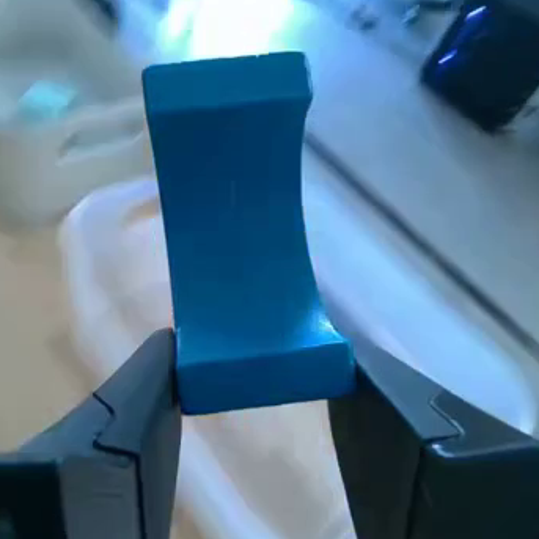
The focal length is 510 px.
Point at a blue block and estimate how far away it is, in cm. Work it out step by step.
Position in the image: (264, 355)
Opposite edges: (230, 59), (269, 404)
Apparent span = √((269 - 230)² + (404 - 59)²) = 347 px
Physical span ≈ 6.0 cm
Distance from the camera = focal length · physical span / apparent span = 510 · 6.0 / 347 = 8.8 cm
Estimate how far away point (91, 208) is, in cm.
24.3
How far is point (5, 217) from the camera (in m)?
0.317
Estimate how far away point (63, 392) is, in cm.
26.3
